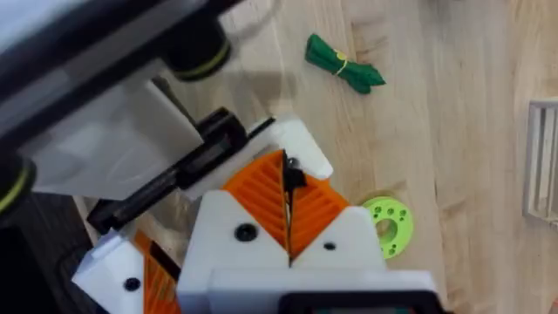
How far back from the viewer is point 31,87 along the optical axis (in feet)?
0.204

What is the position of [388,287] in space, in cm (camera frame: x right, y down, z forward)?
(3.2, 4.2, 9.8)

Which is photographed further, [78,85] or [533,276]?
[533,276]

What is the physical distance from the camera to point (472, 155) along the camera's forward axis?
0.458m

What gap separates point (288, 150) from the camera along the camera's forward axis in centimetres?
20.8

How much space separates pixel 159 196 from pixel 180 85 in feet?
0.633

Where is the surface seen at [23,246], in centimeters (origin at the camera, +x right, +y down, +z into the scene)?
(-97.9, 35.8, 120.4)

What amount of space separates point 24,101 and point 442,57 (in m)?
0.452

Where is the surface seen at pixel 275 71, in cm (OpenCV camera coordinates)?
(-0.8, -9.5, 37.3)

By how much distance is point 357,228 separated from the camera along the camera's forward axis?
149 mm

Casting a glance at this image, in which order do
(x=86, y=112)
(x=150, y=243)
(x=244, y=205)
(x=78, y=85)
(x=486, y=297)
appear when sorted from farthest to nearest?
1. (x=486, y=297)
2. (x=150, y=243)
3. (x=244, y=205)
4. (x=86, y=112)
5. (x=78, y=85)

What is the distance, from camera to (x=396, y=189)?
17.40 inches

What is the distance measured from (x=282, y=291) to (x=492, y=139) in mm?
472

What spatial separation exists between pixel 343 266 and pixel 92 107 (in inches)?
4.16

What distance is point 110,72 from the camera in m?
0.067

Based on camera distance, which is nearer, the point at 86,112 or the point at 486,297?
the point at 86,112

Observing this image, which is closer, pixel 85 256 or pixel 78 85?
pixel 78 85

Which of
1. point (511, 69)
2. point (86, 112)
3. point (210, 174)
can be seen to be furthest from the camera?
point (511, 69)

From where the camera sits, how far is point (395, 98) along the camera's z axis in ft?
1.356

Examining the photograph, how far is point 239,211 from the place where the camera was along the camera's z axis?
149mm

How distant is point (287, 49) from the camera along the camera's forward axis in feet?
1.217

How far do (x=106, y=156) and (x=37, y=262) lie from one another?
1.469 meters

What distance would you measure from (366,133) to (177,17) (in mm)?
373
